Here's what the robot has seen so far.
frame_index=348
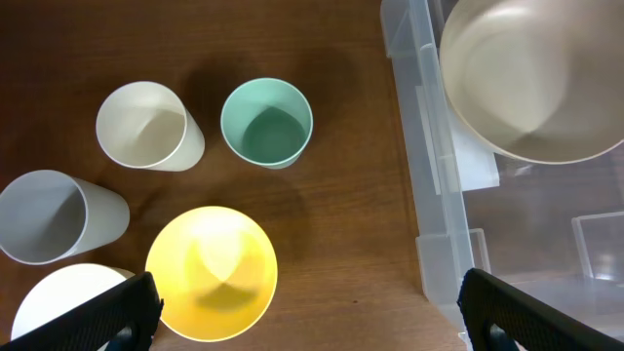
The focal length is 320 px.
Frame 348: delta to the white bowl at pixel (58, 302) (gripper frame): 9.5 inches left, then 6.6 inches down, then 5.6 inches forward.
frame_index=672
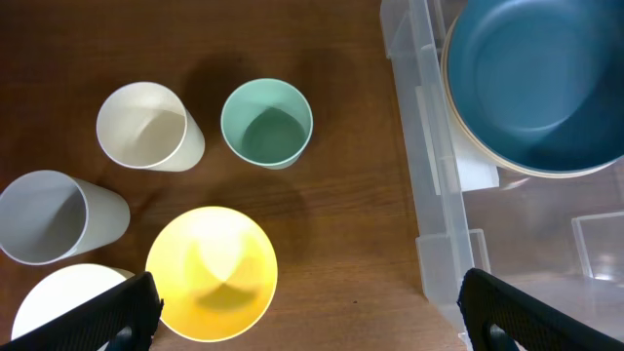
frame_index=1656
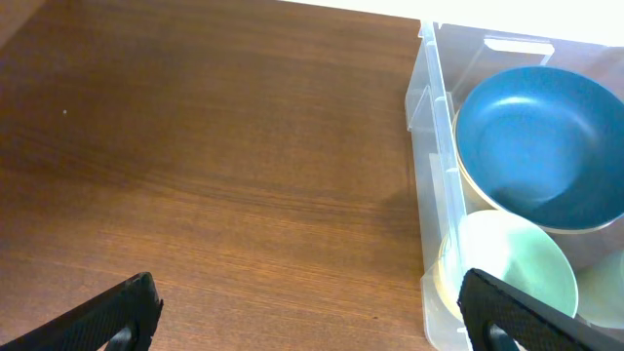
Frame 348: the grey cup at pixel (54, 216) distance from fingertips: 13.0 inches.
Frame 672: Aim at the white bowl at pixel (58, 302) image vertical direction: Down.
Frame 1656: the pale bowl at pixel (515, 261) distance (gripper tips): 12.8 inches.
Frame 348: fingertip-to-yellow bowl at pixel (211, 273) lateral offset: 4.2 inches left.
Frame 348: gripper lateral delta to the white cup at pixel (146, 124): 6.7 inches left.
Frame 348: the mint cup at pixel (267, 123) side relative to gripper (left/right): Left.
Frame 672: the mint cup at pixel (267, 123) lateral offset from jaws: 2.0 inches left.
